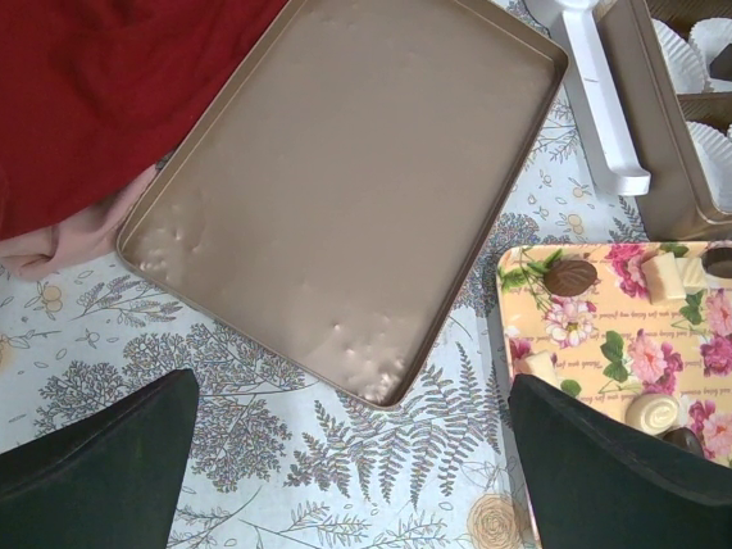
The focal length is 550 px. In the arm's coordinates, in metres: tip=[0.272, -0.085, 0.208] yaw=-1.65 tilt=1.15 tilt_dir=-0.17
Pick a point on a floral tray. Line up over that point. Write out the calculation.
Floral tray: at (718, 349)
Where the gripper would land: (294, 428)
Gap right in the picture ≈ 0.312 m
Gap up in the picture ≈ 0.063 m
Picture right, in the arm's axes = (cos(yaw), sin(yaw)) = (cos(-1.65), sin(-1.65)) = (-0.079, -0.997)
Picture up, in the arm's axes = (-sin(yaw), cos(yaw)) = (0.997, -0.079)
Move = gap right × picture right + gap up × picture up = 0.312 × (-0.079, -0.997) + 0.063 × (0.997, -0.079) = (0.038, -0.316) m
Target = tip + move = (0.272, -0.085) + (0.038, -0.316) = (0.310, -0.401) m
Length of the move = √(0.038² + (-0.316)²) = 0.318 m
Lined up to begin with (within 0.02 m)? 0.318 ≥ 0.02, so no
